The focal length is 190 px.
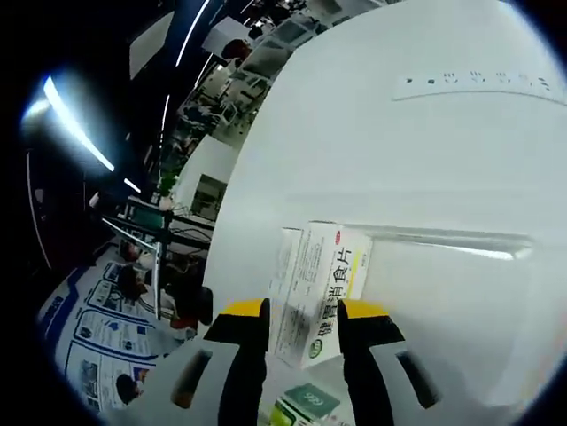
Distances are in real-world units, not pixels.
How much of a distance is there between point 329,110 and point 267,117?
0.20m

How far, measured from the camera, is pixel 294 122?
27.7 centimetres

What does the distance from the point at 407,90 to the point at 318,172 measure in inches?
5.44

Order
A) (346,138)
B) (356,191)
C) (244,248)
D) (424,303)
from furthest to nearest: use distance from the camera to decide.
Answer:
1. (244,248)
2. (346,138)
3. (356,191)
4. (424,303)

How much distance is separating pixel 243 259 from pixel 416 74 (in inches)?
12.96

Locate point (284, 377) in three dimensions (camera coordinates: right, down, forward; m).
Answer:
(-0.019, 0.171, 0.144)

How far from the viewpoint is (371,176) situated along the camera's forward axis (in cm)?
15.1

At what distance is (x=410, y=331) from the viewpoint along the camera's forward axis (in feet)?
0.30

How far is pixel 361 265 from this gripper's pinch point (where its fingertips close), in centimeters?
3.7

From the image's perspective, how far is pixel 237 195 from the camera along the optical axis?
13.42 inches

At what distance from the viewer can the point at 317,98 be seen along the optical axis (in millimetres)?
254

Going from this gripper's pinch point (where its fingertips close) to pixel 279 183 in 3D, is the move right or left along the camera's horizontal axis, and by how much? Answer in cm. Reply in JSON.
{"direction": "left", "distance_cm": 4.2}

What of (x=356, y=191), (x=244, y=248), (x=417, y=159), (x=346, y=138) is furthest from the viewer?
(x=244, y=248)

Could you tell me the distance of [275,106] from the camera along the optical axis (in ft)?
1.22

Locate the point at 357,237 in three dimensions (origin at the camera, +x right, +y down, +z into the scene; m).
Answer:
(0.038, 0.014, 0.126)

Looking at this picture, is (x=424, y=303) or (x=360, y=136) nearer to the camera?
(x=424, y=303)

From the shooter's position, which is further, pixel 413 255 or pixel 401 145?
pixel 401 145

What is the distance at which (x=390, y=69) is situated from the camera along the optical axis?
0.531 feet

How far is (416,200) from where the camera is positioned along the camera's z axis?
0.388 ft

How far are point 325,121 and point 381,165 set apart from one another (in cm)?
11.4

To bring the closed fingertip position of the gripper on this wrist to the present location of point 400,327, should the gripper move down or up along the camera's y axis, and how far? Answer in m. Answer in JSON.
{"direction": "down", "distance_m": 0.020}

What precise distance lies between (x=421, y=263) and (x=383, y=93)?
0.581 feet

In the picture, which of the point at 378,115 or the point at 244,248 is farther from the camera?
the point at 244,248

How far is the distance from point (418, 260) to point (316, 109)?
239mm

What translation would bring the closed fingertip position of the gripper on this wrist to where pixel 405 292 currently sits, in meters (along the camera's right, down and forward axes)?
(0.058, -0.004, -0.022)

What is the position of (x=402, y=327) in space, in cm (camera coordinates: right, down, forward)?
(6.7, 7.4, 9.8)

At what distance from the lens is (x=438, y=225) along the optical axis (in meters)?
0.10
